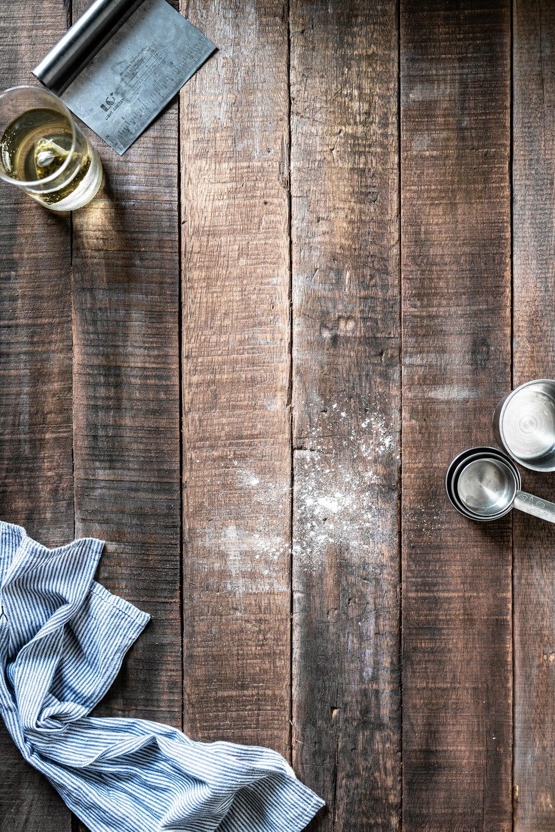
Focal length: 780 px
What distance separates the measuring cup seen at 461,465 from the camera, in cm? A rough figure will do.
About 77 cm from the camera.
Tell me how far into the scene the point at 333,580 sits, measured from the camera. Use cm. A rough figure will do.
Roughly 78 cm from the viewpoint.
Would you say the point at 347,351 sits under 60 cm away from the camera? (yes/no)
No
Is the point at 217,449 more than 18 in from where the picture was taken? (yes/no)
Yes
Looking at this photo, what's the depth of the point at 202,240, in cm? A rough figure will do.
Maybe 78 cm.
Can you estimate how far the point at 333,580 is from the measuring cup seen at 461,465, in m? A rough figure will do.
I get 0.17 m.
